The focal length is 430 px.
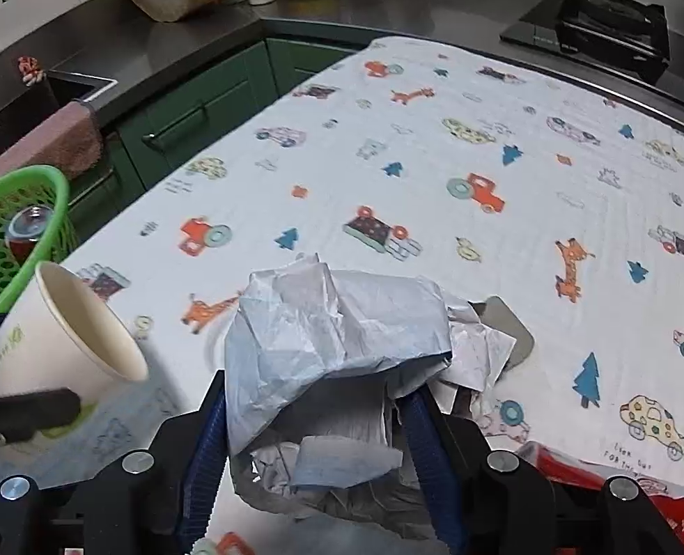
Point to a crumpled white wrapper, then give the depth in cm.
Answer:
(338,344), 8.6 cm

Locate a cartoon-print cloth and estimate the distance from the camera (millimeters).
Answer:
(457, 163), 320 millimeters

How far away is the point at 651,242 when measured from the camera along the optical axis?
0.25m

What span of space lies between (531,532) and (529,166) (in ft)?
1.02

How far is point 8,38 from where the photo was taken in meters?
0.67

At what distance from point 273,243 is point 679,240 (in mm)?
302

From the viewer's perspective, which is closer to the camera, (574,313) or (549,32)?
(574,313)

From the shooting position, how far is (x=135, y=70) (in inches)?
24.19

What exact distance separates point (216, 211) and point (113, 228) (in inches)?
3.74

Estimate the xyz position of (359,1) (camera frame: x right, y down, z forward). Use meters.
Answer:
(0.040, -0.524, 0.692)

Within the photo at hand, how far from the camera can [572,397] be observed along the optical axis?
0.19 meters

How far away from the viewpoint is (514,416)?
0.637 ft

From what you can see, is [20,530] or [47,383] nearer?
[20,530]

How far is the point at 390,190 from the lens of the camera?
0.31 m

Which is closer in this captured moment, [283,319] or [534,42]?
[283,319]

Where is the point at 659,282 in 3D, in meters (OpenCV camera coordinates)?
(0.213, 0.004, 0.228)

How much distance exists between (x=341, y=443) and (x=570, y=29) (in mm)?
727

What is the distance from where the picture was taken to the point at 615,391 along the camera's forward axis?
7.53 inches

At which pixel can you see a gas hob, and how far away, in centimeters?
[617, 24], 51.6 centimeters

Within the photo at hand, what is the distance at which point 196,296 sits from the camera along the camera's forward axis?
0.870 feet
